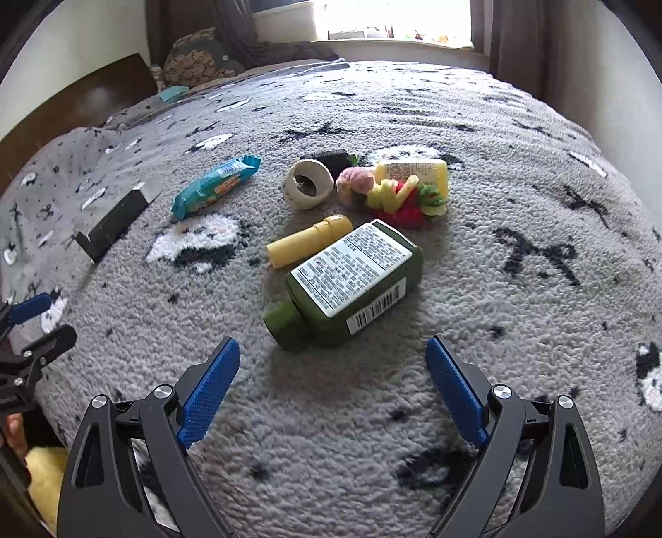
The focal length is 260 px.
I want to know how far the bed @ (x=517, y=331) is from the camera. 108 mm.
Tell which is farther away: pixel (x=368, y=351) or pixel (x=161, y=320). Pixel (x=161, y=320).
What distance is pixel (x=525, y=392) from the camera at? 87 mm.
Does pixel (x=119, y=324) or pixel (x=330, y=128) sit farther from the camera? Pixel (x=330, y=128).
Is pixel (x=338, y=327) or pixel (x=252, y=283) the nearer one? Pixel (x=338, y=327).
